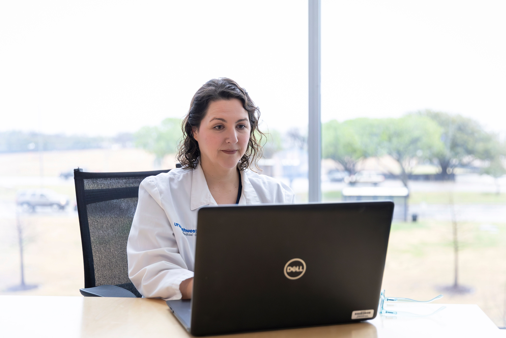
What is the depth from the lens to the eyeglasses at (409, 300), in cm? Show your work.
Edge pixels: (381, 291), (442, 297)
Actual size across the line of sight ≈ 16.1 cm
Size in the image = √((442 − 381)² + (297 − 291)²) = 61 px
Focal length ≈ 370 px
Distance from the camera = focal length × actual size / size in the image = 370 × 16.1 / 61 = 97.7 cm
